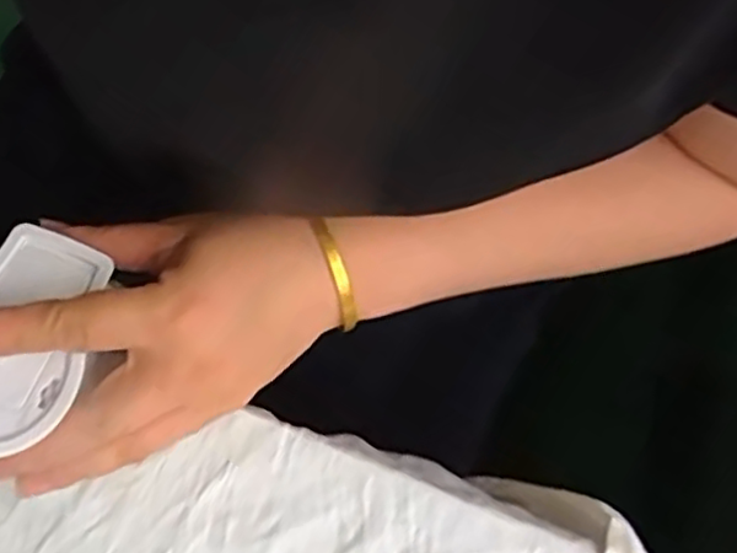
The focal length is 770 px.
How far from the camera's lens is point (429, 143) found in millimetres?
247

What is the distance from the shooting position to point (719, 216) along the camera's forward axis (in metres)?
0.374

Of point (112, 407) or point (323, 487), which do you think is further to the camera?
point (323, 487)

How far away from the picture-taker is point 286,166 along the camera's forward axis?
0.852 ft

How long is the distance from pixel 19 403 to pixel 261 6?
0.168m

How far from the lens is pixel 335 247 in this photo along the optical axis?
310mm

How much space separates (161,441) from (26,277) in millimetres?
84

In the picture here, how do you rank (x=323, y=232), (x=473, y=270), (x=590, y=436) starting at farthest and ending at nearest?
(x=590, y=436)
(x=473, y=270)
(x=323, y=232)

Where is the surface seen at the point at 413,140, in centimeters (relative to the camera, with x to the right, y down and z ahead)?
(1.4, -4.3, 24.6)

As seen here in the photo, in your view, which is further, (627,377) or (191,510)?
(627,377)

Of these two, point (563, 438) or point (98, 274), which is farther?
point (563, 438)

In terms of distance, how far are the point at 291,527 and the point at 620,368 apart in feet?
1.020

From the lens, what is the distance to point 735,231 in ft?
1.267

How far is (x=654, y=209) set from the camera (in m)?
0.351

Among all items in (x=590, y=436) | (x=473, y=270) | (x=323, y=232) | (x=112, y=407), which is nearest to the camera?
(x=112, y=407)

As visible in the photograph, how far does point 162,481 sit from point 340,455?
7.6cm

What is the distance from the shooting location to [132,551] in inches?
12.24

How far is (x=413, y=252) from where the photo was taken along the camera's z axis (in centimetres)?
32.4

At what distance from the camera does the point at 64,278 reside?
28.9 centimetres

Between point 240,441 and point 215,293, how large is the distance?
79 mm

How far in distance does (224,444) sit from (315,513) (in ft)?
0.153

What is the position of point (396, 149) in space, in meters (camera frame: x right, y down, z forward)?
(0.008, -0.041, 0.247)

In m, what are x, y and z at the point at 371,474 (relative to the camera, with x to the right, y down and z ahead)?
(0.000, 0.082, 0.328)
